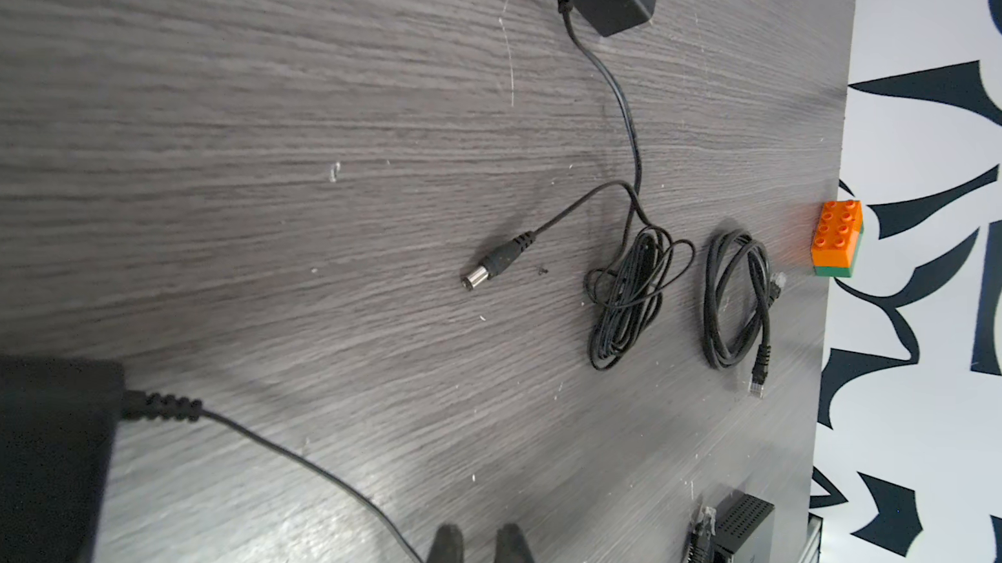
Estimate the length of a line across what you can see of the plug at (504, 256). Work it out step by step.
Actual size ≈ 3.6 cm
Opposite edges: (463, 285), (534, 235)
Apparent size = √((534 − 463)² + (285 − 235)²) = 87 px
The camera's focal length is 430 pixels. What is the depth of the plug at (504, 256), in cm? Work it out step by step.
Depth = focal length × actual size ÷ apparent size = 430 × 3.6 ÷ 87 = 17.8 cm
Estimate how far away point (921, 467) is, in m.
0.571
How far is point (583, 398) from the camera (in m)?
0.230
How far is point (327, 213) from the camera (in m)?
0.131
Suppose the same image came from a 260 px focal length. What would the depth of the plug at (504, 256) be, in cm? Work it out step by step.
Depth = focal length × actual size ÷ apparent size = 260 × 3.6 ÷ 87 = 10.8 cm
